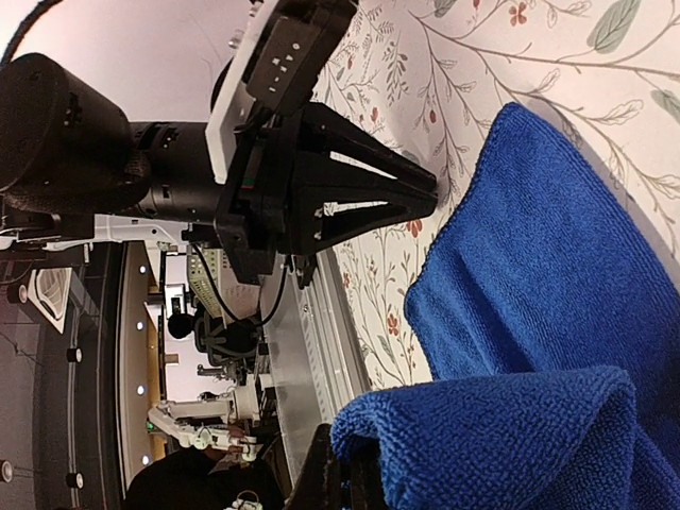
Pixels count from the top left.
Q1. Estimate the distance from the camera to the surface at (265, 118). [m] A rough figure will do.
A1. Roughly 0.16m.

Q2. Looking at this photo, is the surface at (270, 166) or the surface at (652, 187) farther from where the picture was taken?
A2. The surface at (270, 166).

Q3. Tell me the distance between the surface at (302, 40) and the surface at (270, 166). [m] A rough figure will do.
A3. Roughly 0.06m.

Q4. What's the camera depth reading for the surface at (302, 40)? [m] A rough figure will do.
A4. Roughly 0.10m.

Q5. Which is more close to camera, the surface at (109, 277) or the surface at (472, 295)?
A5. The surface at (472, 295).

